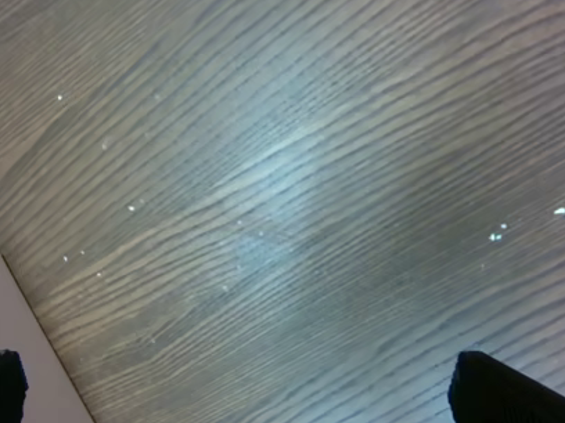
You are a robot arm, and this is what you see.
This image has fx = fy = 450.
Operator: Range to pixel (276, 60), in millimetres? Tell me briefly.
Robot: The camera sees pixel (276, 60) at a depth of 331 mm.
Operator: What's the distance to pixel (319, 260) from the camera position, in millimetres? Answer in a sentence.
Robot: Seen from the camera, pixel (319, 260) lies at a depth of 339 mm.
Operator: What's the camera depth reading for pixel (392, 238), in millimetres? Tell me briefly.
Robot: From the lens, pixel (392, 238) is about 332 mm away.
Operator: Based on this photo, what's the distance between pixel (68, 44) and pixel (230, 354), in millimetres? Tell me briefly.
Robot: Straight-line distance, pixel (68, 44) to pixel (230, 354): 283 mm.
Operator: So is pixel (32, 109) further from the camera than 200 mm, would you say?
Robot: Yes.
Operator: Estimate depth: pixel (68, 44). Answer in millimetres. Tell me briefly.
Robot: By my estimate, pixel (68, 44) is 347 mm from the camera.
Operator: distance pixel (266, 132) and pixel (276, 60)
Answer in millimetres. Tell me briefly.
Robot: Between pixel (266, 132) and pixel (276, 60), the distance is 53 mm.
Operator: What distance separates pixel (266, 132) from the camera, in millimetres? Tell me briefly.
Robot: In camera coordinates, pixel (266, 132) has a depth of 336 mm.
